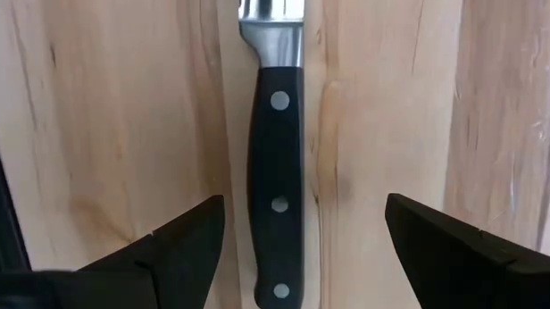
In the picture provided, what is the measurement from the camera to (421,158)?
0.386ft

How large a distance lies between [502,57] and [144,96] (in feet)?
0.463

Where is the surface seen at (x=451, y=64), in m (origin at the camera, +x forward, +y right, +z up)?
(0.109, 0.068, 0.035)

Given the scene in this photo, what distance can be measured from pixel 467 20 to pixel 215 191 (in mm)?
120

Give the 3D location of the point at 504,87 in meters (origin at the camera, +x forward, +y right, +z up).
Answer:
(0.109, 0.090, 0.026)

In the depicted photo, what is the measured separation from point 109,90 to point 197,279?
85 millimetres

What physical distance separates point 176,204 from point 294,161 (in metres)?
0.060

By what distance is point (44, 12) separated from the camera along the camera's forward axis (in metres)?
0.114

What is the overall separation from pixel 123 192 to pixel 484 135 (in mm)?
154

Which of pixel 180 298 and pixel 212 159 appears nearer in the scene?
pixel 180 298

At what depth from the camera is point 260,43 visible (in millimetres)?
99

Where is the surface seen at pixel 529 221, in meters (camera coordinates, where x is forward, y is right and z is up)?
(0.121, 0.111, -0.029)

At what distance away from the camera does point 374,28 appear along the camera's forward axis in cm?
10.7

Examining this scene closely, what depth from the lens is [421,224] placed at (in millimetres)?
82

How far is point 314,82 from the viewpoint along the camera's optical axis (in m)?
0.113

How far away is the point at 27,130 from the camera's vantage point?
0.411 ft

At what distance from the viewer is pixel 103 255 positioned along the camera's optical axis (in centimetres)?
13.7

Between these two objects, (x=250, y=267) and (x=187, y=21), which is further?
(x=250, y=267)

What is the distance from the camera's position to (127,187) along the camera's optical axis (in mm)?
128

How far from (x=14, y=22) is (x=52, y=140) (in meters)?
0.047

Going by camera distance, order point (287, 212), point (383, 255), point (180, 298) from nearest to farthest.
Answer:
point (180, 298) < point (287, 212) < point (383, 255)

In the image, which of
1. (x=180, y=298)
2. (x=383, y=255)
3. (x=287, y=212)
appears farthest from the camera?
(x=383, y=255)

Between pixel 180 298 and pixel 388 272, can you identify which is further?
pixel 388 272
